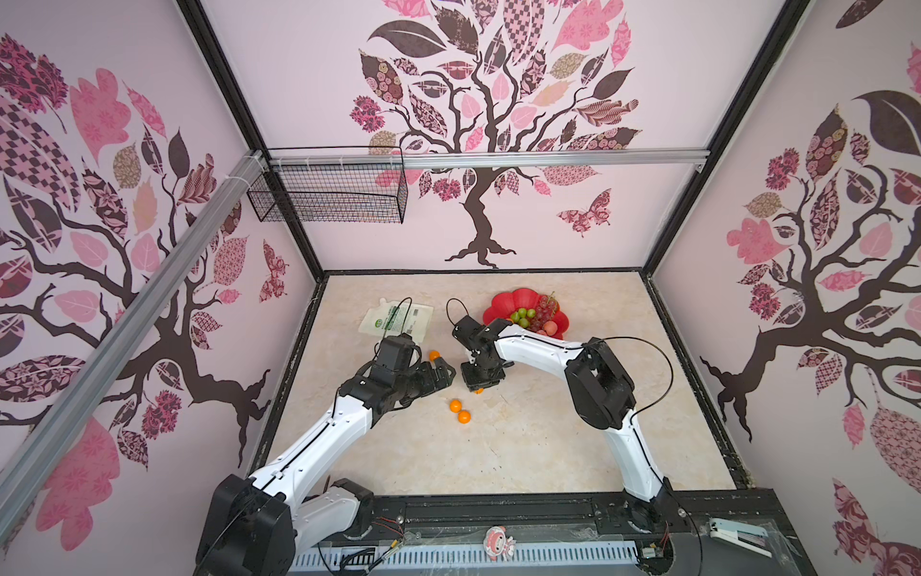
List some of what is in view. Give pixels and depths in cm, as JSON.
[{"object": "black wire basket", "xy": [320, 193], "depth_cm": 122.1}]
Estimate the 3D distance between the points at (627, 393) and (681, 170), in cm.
77.5
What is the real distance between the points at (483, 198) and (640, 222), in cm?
53.5
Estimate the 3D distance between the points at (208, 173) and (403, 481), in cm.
81.0
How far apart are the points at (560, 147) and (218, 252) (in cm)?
88.3
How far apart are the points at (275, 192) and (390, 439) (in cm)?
75.0
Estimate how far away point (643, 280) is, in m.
1.220
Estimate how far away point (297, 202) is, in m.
1.064
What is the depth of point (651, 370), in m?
0.982
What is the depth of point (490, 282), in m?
1.211
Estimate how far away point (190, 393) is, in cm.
70.5
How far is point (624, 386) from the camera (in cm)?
58.2
